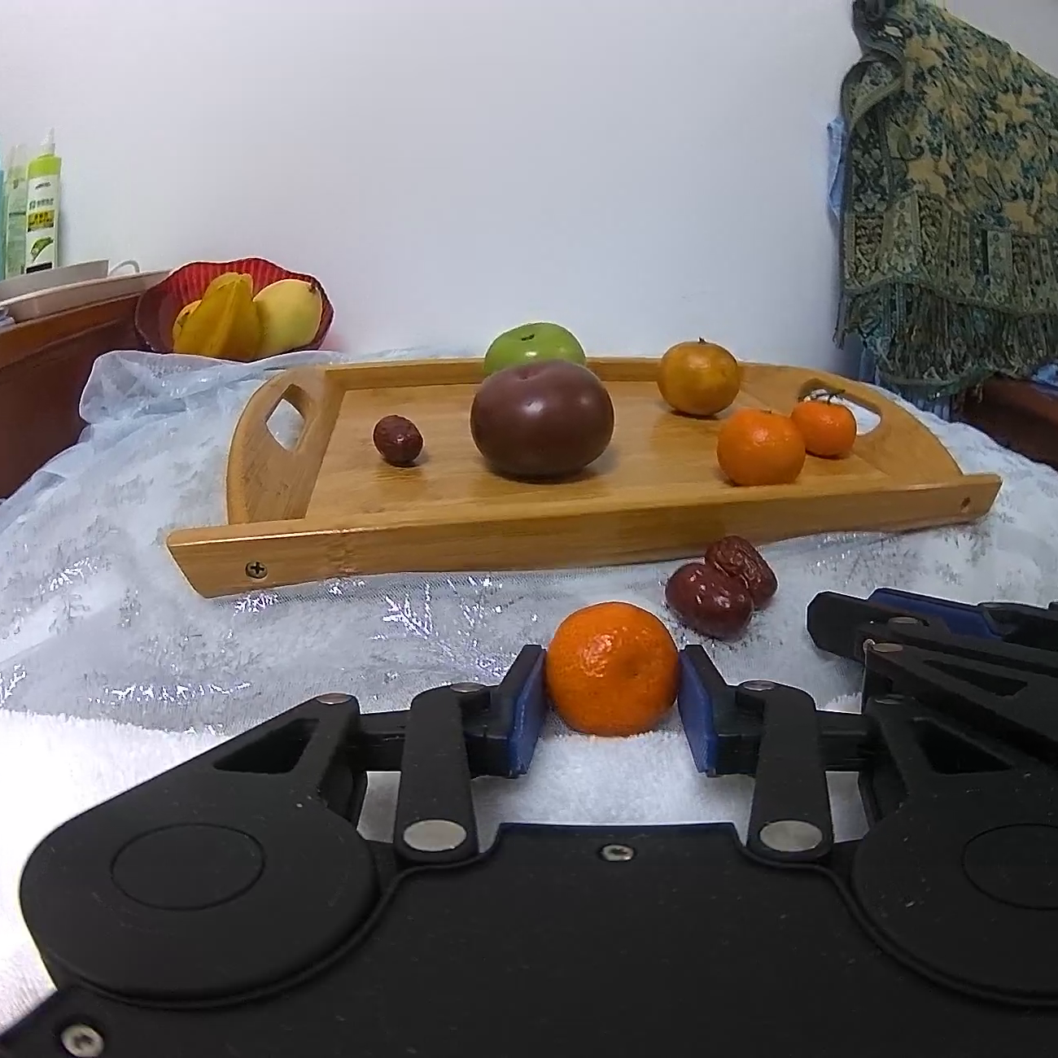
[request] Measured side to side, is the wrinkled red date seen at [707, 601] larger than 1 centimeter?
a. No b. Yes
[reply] b
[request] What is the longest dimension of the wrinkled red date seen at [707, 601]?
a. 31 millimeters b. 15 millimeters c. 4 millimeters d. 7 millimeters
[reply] a
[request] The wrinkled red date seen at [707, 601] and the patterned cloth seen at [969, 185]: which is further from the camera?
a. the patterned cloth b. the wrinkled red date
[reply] a
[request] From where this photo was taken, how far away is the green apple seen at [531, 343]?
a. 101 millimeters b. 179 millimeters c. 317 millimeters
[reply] c
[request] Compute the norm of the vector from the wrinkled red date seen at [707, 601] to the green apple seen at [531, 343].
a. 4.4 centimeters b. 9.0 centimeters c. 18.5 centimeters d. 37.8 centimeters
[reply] c
